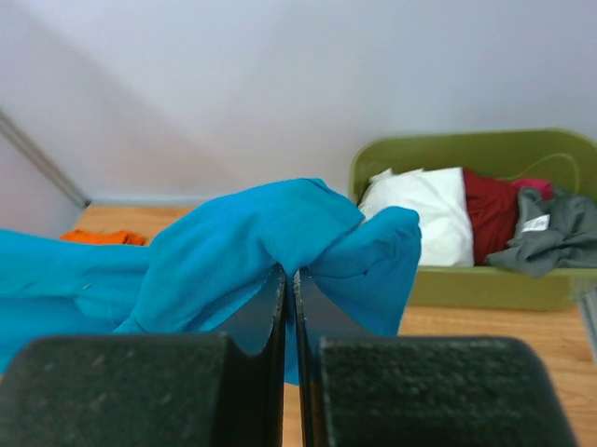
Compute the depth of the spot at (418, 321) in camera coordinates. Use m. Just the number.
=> 0.610
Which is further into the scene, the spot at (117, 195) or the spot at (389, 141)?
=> spot at (117, 195)
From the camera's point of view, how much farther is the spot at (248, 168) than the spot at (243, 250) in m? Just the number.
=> 0.650
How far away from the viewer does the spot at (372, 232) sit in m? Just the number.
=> 0.145
